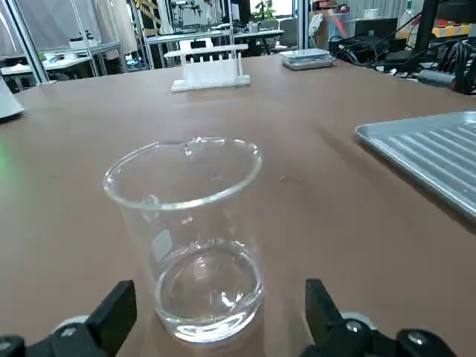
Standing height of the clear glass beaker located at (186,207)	0.095m
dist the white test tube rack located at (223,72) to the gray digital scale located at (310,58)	0.323m
